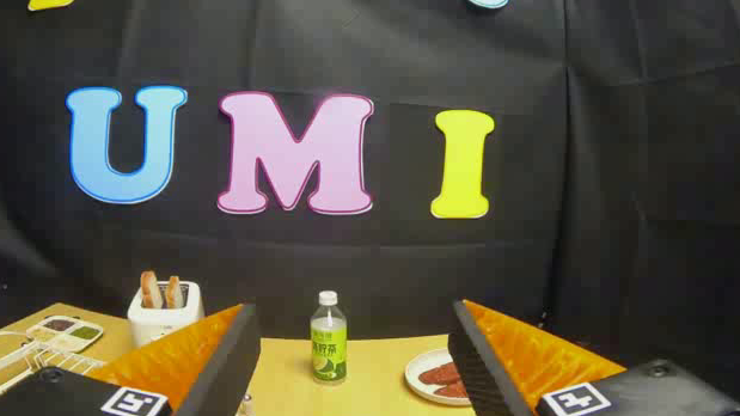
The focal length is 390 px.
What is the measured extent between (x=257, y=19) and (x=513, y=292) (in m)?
1.02

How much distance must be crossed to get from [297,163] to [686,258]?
36.27 inches

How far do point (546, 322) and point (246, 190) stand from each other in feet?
3.09

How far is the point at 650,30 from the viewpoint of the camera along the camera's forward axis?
0.68 metres

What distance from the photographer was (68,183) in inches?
28.83

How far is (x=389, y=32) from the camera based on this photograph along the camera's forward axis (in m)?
0.84

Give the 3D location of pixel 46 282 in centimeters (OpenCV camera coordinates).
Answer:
(-83.5, 27.2, 74.7)

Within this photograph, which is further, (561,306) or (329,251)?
(561,306)

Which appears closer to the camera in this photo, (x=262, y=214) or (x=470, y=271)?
(x=262, y=214)

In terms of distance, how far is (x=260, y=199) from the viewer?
0.82 metres

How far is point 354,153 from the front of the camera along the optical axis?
2.808 feet

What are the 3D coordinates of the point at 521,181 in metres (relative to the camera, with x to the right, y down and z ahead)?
(0.393, -0.070, 0.962)

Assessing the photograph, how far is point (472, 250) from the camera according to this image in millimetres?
950

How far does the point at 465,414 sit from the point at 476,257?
0.49 m

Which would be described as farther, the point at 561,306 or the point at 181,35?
the point at 561,306

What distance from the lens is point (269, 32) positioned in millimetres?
788

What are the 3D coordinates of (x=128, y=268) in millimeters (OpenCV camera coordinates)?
(-559, 185, 788)

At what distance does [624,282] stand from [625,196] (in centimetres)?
24.9

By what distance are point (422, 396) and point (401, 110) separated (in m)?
0.69

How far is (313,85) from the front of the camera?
2.703 feet

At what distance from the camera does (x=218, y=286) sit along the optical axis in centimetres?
82.9
